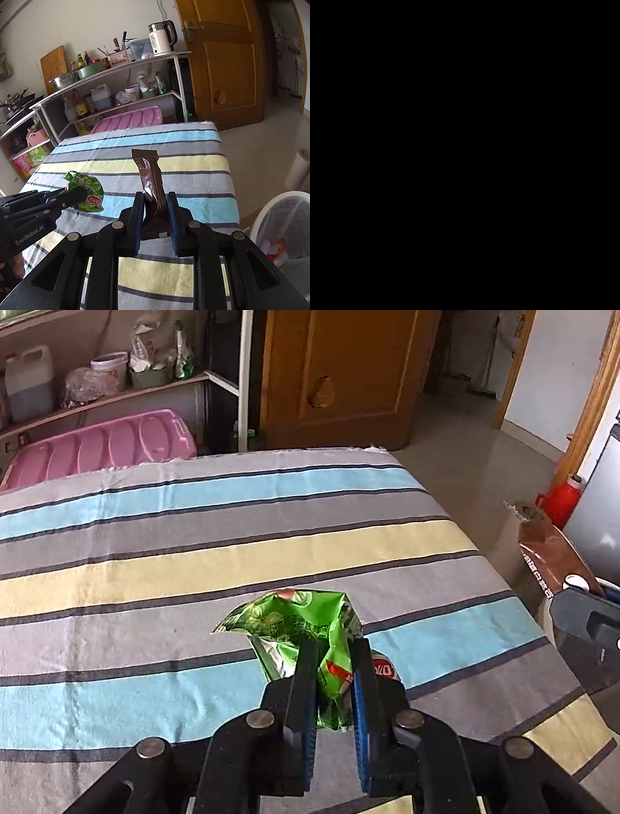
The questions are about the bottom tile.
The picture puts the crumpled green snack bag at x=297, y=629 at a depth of 115 millimetres.
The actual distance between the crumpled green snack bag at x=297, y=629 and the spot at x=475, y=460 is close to 1901 millimetres.
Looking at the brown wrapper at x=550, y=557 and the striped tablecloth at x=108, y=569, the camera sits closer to the brown wrapper.
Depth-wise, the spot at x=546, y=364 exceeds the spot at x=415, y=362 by 395 millimetres.
